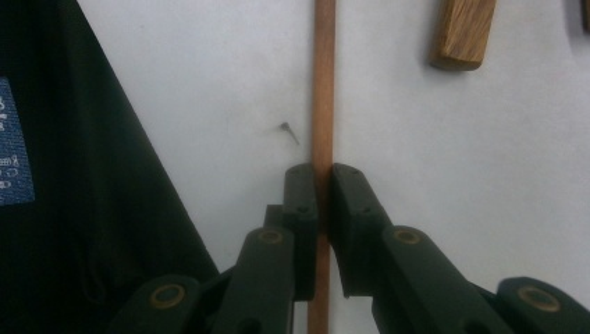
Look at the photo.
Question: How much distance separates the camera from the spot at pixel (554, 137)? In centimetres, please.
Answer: about 10.9 cm

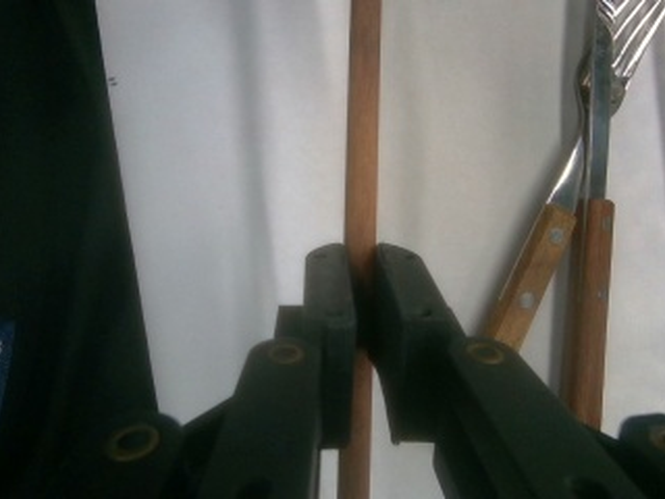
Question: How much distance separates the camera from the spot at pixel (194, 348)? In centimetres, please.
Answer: about 15.5 cm

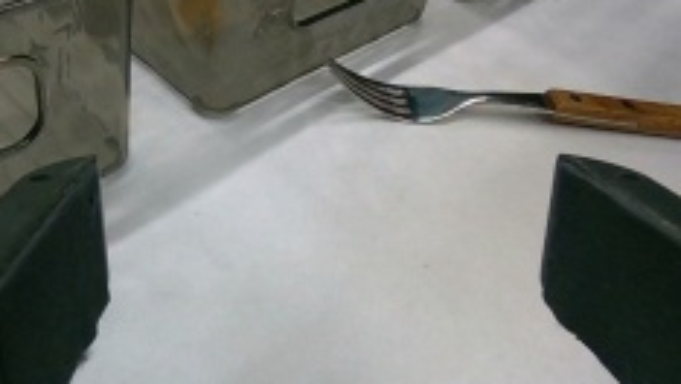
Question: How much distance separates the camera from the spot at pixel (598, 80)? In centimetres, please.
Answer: about 33.0 cm

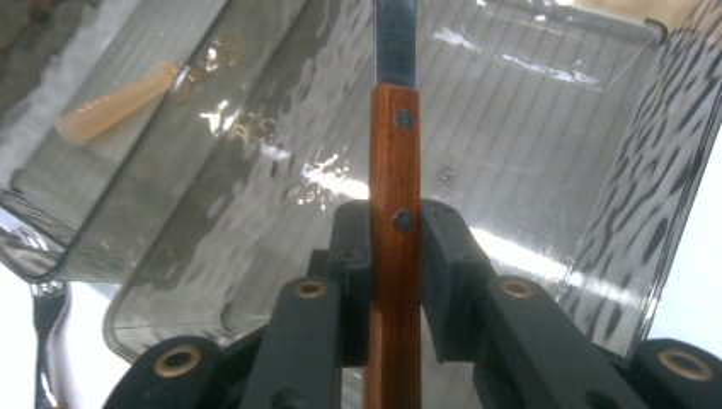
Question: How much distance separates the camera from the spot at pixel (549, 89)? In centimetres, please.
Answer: about 20.5 cm

